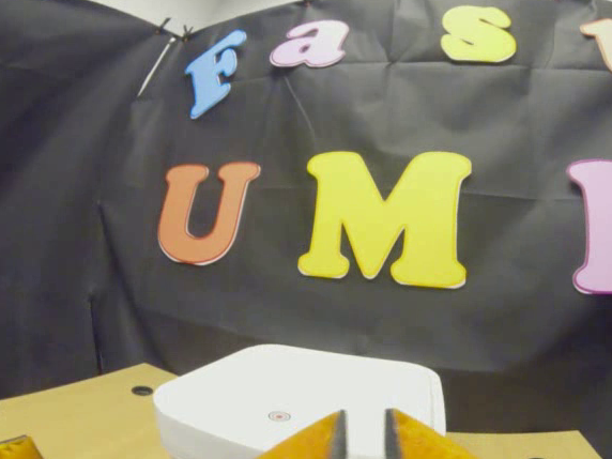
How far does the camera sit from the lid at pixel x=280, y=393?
Somewhere near 23.0 centimetres.

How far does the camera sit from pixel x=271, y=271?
Somewhere near 77.1 centimetres.

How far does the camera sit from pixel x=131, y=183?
Somewhere near 100.6 centimetres.

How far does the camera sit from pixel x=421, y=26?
Somewhere near 74.0 centimetres.

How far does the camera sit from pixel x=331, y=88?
Somewhere near 80.3 centimetres.

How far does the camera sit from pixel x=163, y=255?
Somewhere near 90.4 centimetres.

